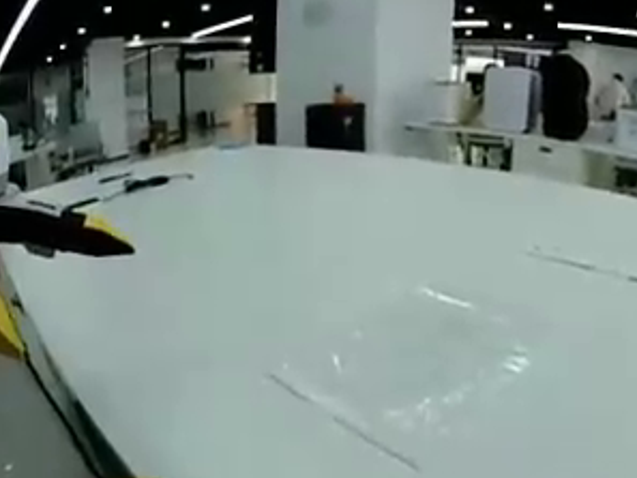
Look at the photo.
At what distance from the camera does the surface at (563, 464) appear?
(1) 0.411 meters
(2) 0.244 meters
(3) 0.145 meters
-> 2
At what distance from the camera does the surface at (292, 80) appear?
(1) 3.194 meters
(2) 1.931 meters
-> 1
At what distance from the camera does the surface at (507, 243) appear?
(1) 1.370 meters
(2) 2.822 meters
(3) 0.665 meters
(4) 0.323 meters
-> 3
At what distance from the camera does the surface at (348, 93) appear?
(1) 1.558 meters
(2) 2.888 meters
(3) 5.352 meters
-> 2
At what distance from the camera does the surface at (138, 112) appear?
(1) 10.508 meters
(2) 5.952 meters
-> 2
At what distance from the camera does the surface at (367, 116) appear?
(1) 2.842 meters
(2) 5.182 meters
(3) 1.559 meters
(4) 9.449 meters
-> 1
